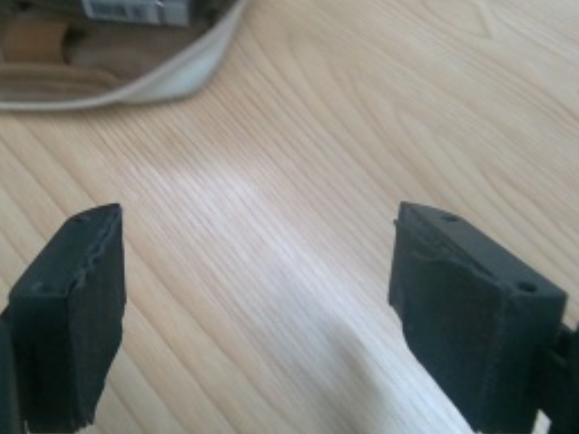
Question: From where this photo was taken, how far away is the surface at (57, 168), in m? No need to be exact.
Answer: It's roughly 0.17 m from the lens.

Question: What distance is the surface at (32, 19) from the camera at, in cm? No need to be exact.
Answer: Approximately 19 cm.

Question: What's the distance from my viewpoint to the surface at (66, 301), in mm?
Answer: 60 mm from the camera.

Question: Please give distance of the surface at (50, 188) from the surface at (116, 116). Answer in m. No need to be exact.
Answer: Approximately 0.04 m.

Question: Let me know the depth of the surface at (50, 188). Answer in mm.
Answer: 167 mm, roughly.

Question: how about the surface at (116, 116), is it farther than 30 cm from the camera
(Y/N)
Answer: N.

